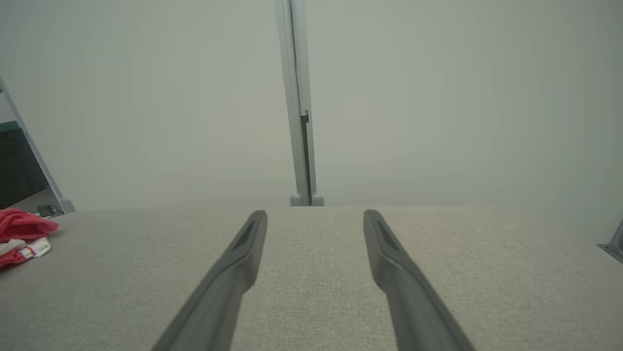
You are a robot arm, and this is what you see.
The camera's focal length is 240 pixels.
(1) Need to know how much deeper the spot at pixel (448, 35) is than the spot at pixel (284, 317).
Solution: 307 mm
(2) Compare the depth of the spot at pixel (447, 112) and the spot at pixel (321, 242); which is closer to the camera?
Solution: the spot at pixel (321, 242)
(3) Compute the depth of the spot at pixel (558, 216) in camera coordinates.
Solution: 686 mm
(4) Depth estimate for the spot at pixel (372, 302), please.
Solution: 247 mm
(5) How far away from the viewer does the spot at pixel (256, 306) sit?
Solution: 250 mm
